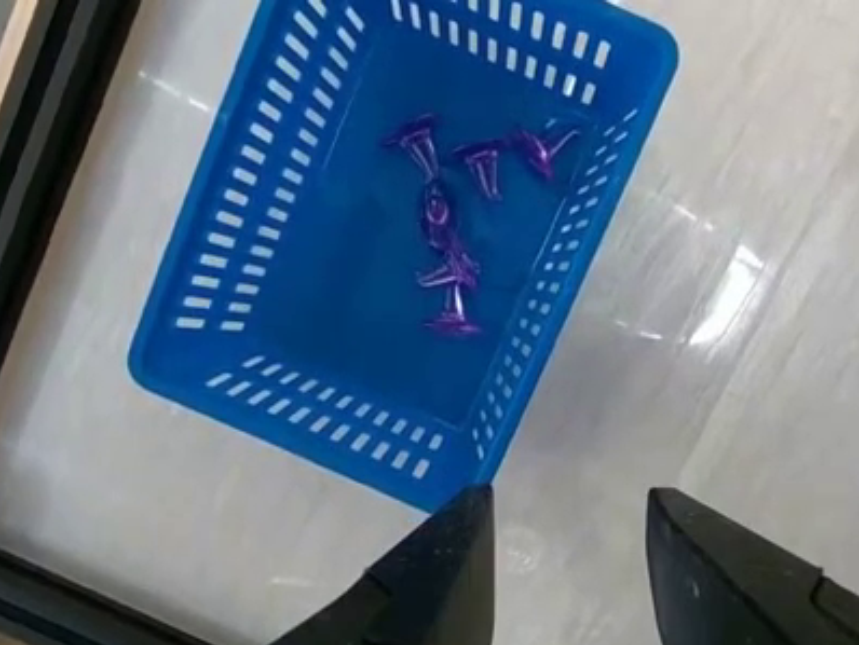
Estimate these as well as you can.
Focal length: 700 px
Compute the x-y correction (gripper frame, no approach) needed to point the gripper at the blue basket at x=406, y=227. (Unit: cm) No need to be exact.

5 centimetres to the left, then 3 centimetres up

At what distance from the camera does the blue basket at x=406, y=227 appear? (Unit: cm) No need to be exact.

25 centimetres

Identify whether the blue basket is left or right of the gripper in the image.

left

